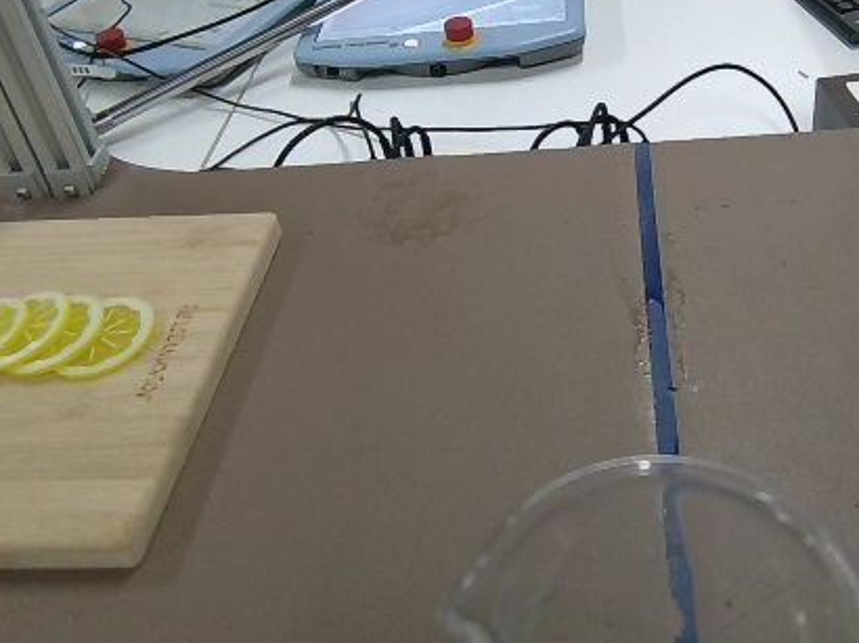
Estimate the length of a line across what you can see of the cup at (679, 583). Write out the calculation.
True size: about 16.2 cm
Edge pixels: (459, 583), (857, 583)
Apparent size = 857 - 459 = 398 px
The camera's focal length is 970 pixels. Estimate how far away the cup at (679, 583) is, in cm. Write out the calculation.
Depth = focal length * true size / apparent size = 970 * 16.2 / 398 = 39.5 cm
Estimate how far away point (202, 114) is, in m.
0.955
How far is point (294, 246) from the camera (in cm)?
60.5
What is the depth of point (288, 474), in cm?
46.4
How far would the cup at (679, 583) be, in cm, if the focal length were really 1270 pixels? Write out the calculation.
Depth = focal length * true size / apparent size = 1270 * 16.2 / 398 = 51.7 cm
